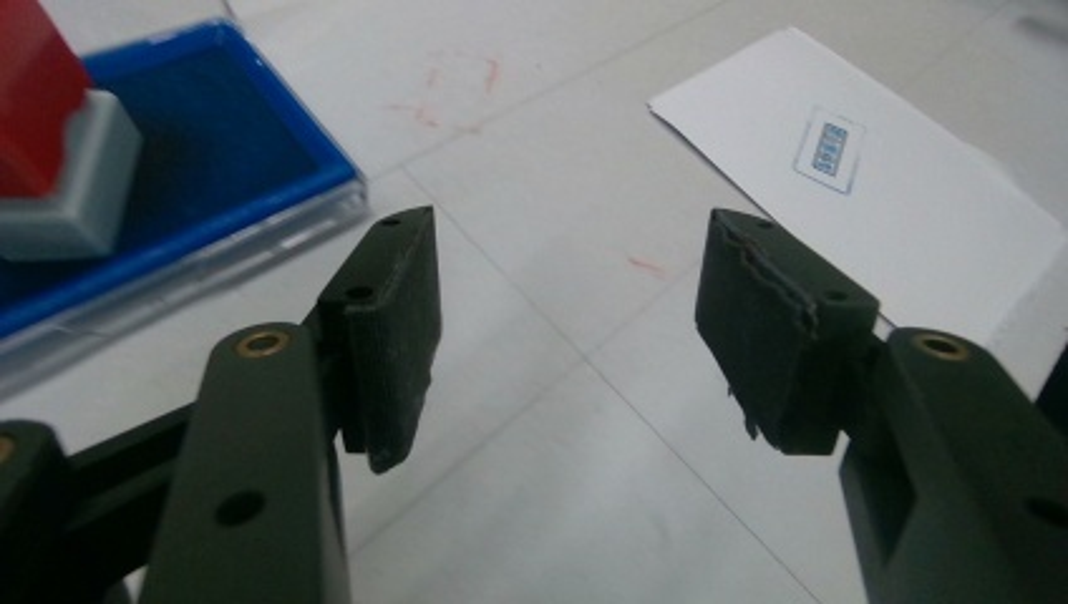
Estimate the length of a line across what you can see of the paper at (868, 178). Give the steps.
Actual size: about 14.7 cm
Opposite edges: (734, 59), (1013, 305)
Size in the image = sqrt((1013 - 734)^2 + (305 - 59)^2) = 372 px
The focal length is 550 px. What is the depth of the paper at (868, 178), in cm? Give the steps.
Distance = focal length * actual size / size in the image = 550 * 14.7 / 372 = 21.7 cm
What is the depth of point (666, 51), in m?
0.24
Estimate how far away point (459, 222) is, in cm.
18.1
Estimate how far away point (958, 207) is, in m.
0.22
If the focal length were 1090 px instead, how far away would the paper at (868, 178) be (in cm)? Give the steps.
Distance = focal length * actual size / size in the image = 1090 * 14.7 / 372 = 43.1 cm
